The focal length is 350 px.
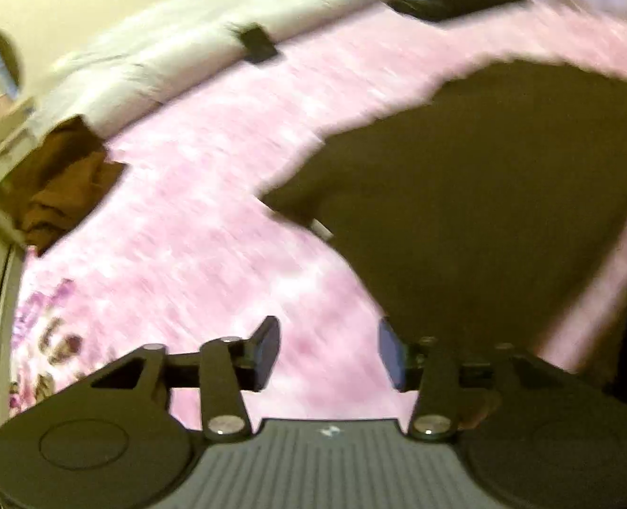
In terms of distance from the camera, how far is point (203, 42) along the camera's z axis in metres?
0.748

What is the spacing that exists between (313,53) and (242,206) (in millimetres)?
529

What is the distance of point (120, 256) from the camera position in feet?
1.284

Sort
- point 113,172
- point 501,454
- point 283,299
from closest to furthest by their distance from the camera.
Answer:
1. point 501,454
2. point 283,299
3. point 113,172

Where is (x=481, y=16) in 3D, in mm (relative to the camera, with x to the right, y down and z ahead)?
(423, -611, 676)

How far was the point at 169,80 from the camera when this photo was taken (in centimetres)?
73.1

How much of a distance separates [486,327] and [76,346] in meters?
0.385

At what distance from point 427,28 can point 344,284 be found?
2.378 ft

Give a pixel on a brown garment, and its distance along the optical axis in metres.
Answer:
(63, 178), 0.595 metres

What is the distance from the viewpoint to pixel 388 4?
891 mm

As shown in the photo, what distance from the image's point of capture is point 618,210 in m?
0.232

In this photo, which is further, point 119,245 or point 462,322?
point 119,245

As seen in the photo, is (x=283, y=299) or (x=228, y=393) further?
(x=283, y=299)

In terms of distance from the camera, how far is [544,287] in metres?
0.219

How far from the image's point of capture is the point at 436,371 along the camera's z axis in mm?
80

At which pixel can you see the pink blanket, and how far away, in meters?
(205,240), 0.363 meters

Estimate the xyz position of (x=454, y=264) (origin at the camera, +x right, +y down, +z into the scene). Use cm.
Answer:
(10.5, 0.8, 25.1)

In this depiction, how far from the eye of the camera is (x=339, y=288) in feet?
0.947

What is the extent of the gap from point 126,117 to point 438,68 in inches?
27.31

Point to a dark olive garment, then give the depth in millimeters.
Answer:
(502,183), 285 millimeters
